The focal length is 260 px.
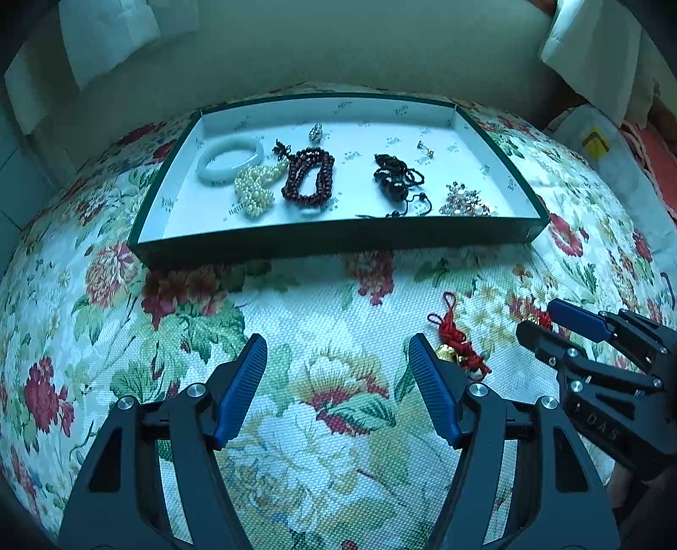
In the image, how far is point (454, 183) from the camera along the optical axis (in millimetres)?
208

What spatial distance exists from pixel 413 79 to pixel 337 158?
41.9 centimetres

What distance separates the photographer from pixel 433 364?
0.298ft

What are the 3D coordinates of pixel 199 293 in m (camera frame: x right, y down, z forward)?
(-0.094, 0.014, 0.159)

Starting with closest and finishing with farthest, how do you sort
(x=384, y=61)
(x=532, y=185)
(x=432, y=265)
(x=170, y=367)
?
(x=170, y=367) → (x=432, y=265) → (x=532, y=185) → (x=384, y=61)

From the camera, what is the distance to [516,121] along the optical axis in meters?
0.41

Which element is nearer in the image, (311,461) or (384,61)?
(311,461)

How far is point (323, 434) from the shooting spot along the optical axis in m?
0.12

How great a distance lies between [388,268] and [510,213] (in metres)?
0.15

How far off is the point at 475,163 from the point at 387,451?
289mm

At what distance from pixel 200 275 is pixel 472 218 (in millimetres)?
191

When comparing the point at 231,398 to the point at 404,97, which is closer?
the point at 231,398

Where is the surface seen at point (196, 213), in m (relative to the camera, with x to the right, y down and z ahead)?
(-0.120, -0.051, 0.194)

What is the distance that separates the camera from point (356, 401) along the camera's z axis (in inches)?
5.12

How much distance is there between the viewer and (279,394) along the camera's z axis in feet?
0.43

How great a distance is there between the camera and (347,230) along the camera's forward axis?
0.508ft

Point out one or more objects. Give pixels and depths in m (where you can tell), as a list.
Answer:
- jade bangle (231, 159)
- tray (339, 241): 0.165 m
- brooch (463, 201): 0.196 m
- plastic bag (601, 144)
- pendant (459, 341): 0.139 m

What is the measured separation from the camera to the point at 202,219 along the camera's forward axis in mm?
191
